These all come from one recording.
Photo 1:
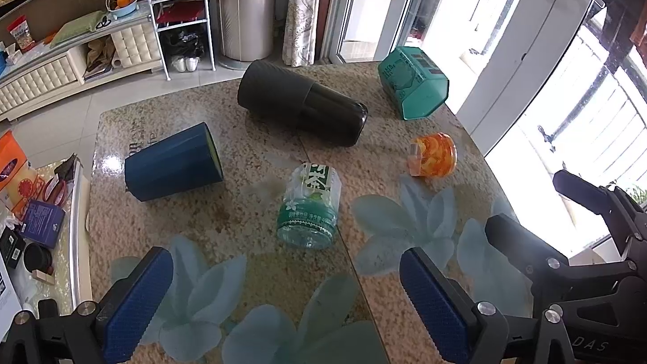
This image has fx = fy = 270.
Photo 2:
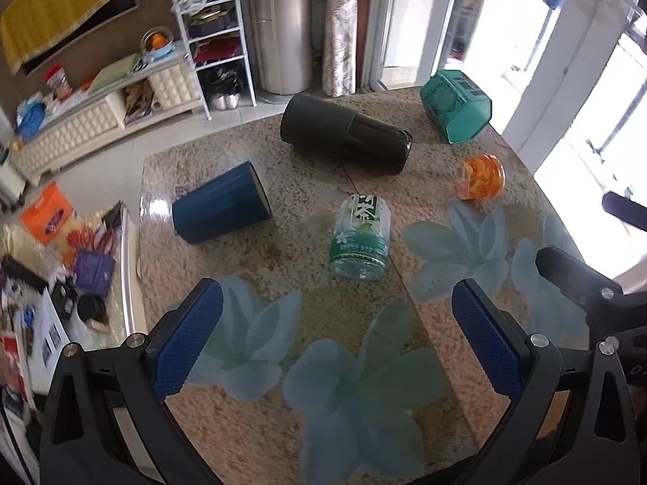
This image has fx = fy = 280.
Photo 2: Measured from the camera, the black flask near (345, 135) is 357 mm away.
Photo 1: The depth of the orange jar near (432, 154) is 341 mm.
